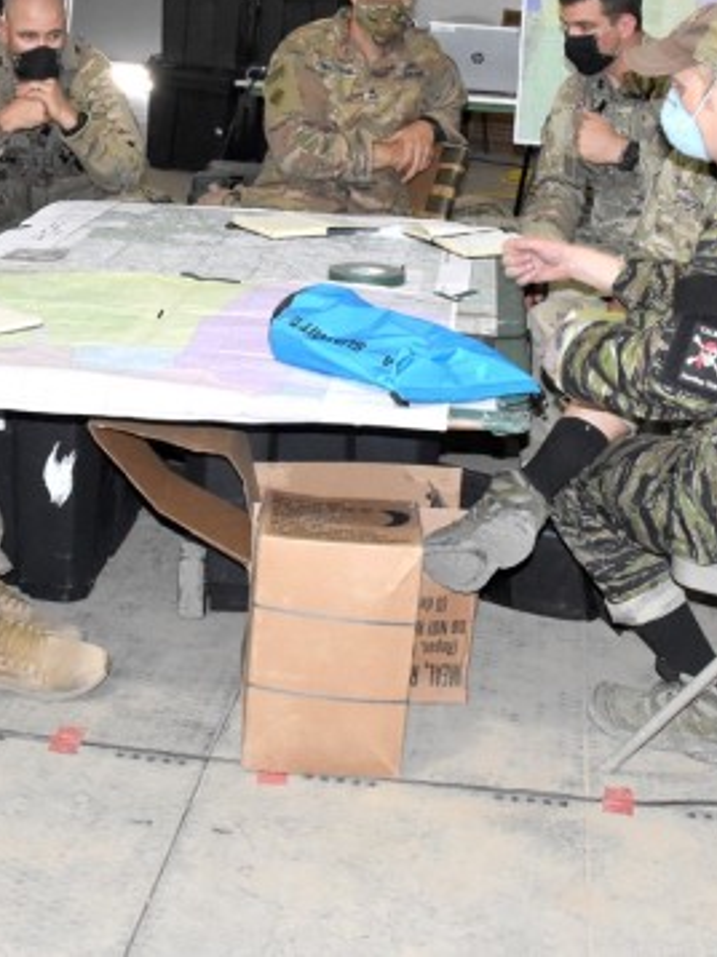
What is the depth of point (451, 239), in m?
4.854
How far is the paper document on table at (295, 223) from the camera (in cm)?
495.3
